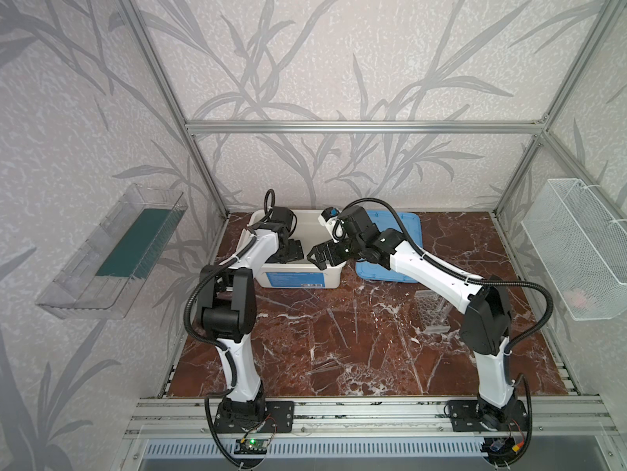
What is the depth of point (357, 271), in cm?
103.3
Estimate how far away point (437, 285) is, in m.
0.555
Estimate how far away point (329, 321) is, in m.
0.928
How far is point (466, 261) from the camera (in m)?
1.078
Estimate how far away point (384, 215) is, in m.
1.218
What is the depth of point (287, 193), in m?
1.218
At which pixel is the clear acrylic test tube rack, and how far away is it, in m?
(427, 302), 0.940 m
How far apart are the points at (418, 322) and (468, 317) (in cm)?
43.9
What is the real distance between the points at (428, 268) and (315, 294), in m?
0.521
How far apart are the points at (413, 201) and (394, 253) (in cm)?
71.2
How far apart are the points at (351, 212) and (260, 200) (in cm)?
71.0
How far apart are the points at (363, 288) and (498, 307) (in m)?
0.516
